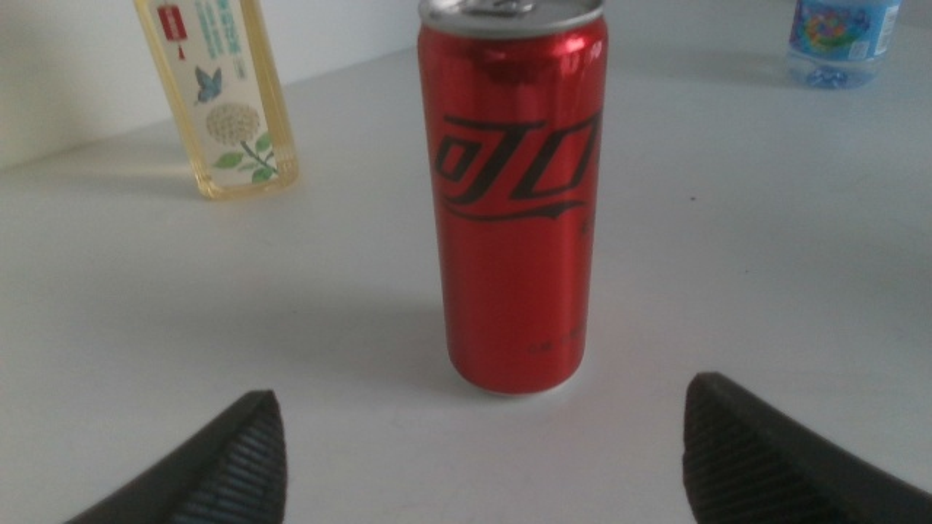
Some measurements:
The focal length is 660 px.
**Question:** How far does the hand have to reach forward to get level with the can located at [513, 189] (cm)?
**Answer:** 9.5

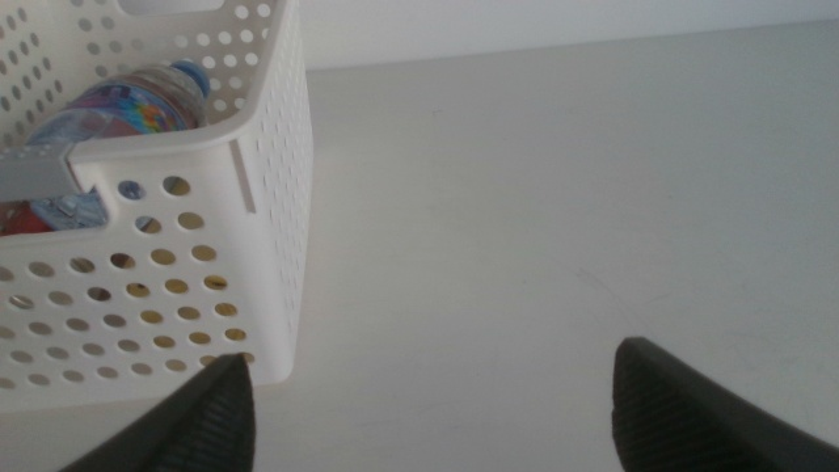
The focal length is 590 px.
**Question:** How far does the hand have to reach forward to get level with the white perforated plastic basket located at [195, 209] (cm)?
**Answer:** 9.6

